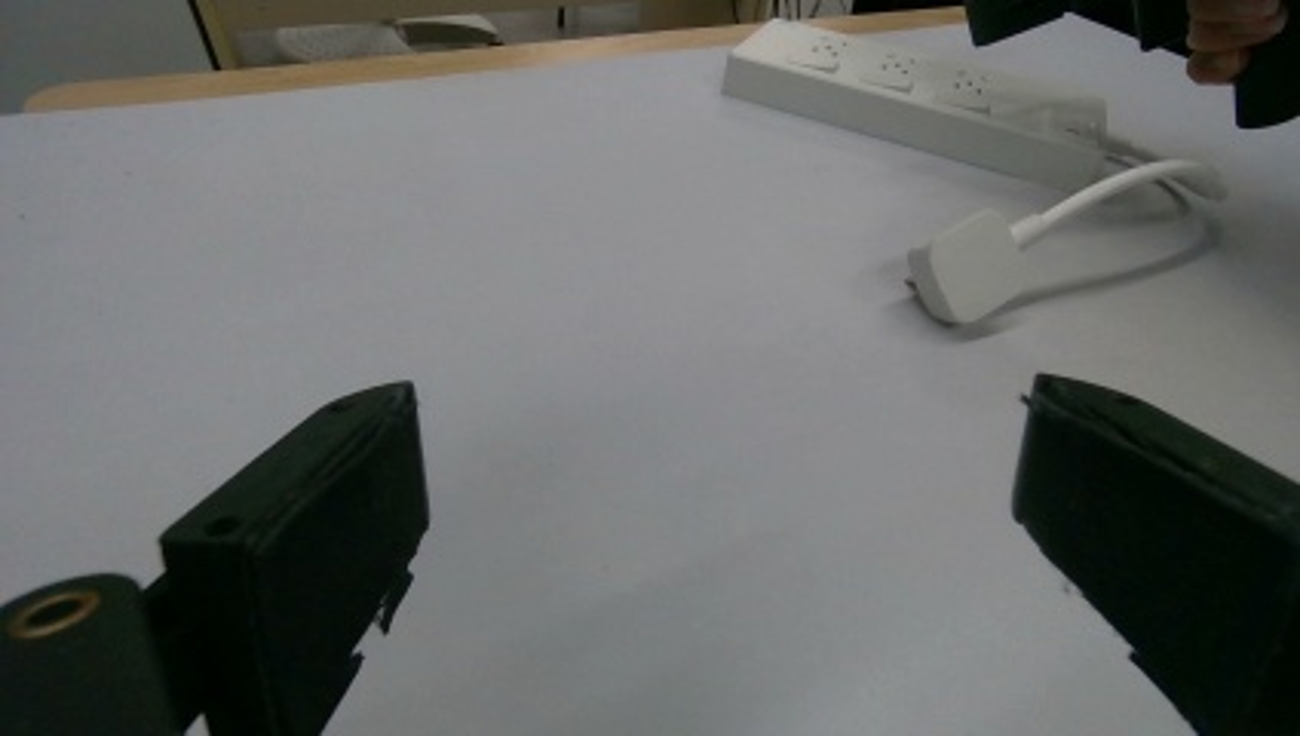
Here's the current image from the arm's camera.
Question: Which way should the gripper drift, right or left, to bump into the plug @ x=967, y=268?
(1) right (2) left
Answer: 1

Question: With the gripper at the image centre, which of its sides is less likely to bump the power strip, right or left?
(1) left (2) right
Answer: 1

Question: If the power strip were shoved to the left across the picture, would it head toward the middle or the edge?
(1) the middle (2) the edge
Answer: 1

